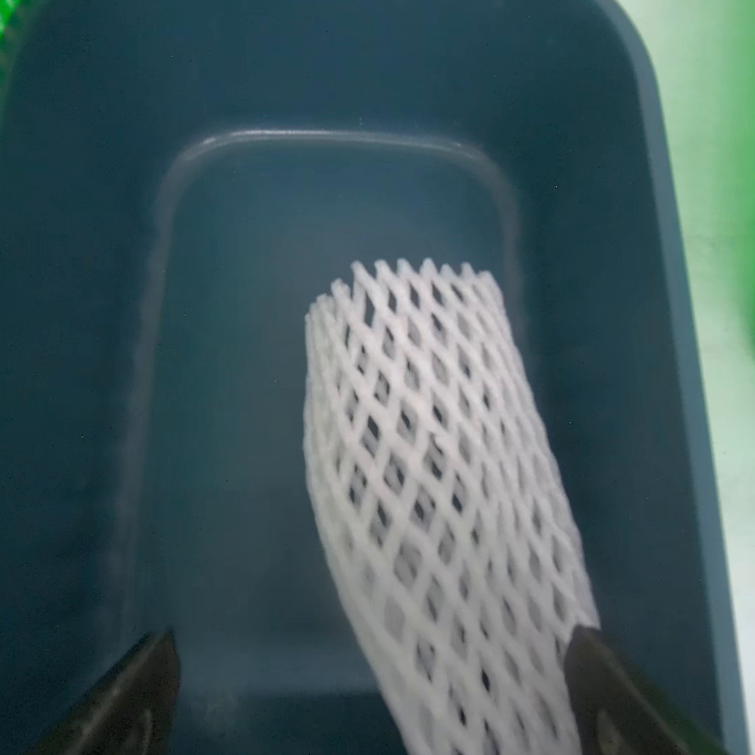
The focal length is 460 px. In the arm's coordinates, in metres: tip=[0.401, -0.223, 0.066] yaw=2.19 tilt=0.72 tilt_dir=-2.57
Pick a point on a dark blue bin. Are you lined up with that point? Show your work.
Dark blue bin: at (221, 141)
Where the gripper would land, going straight down: (374, 647)
Gap right in the image ≈ -0.055 m
Gap up in the image ≈ 0.152 m
Image right, in the arm's axes = (cos(yaw), sin(yaw)) = (cos(2.19), sin(2.19)) = (-0.580, 0.814)
Image up, in the arm's axes = (-sin(yaw), cos(yaw)) = (-0.814, -0.580)
Move = gap right · image right + gap up · image up = -0.055 · (-0.580, 0.814) + 0.152 · (-0.814, -0.580) = (-0.092, -0.133) m
New position = tip + move = (0.401, -0.223) + (-0.092, -0.133) = (0.309, -0.356) m
Distance to move = √((-0.092)² + (-0.133)²) = 0.162 m
Lined up (within 0.02 m)? 0.162 ≥ 0.02, so no
